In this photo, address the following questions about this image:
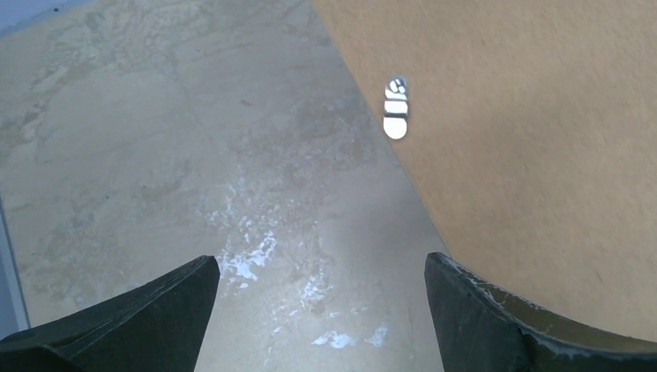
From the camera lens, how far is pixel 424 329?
0.341 m

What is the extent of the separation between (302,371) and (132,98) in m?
0.332

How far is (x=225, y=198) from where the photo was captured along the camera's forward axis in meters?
0.384

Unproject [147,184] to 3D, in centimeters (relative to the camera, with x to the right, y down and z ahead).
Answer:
(-18.6, -0.1, 39.5)

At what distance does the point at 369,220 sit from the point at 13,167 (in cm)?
38.6

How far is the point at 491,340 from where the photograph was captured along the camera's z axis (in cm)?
8.4

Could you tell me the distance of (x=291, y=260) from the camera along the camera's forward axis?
1.200ft

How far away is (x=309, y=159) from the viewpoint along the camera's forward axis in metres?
0.381

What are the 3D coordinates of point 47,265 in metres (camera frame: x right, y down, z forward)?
(-0.288, 0.082, 0.393)

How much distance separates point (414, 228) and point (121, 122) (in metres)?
0.326

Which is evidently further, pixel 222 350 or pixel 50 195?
pixel 50 195

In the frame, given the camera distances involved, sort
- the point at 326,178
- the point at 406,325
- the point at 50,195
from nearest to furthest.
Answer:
the point at 406,325
the point at 326,178
the point at 50,195

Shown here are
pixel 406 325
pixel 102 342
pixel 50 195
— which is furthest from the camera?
pixel 50 195

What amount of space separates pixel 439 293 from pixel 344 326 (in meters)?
0.243

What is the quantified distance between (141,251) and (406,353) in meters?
0.277

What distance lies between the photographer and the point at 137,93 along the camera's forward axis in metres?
0.414

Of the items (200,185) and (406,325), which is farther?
(200,185)

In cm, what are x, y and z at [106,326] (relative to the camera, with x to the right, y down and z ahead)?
(-4.6, 2.9, 7.9)

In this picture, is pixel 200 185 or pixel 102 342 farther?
pixel 200 185

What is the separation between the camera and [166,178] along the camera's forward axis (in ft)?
1.293

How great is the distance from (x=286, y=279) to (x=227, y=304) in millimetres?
63

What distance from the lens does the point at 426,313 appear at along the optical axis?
13.51 inches

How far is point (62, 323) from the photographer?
0.081 metres
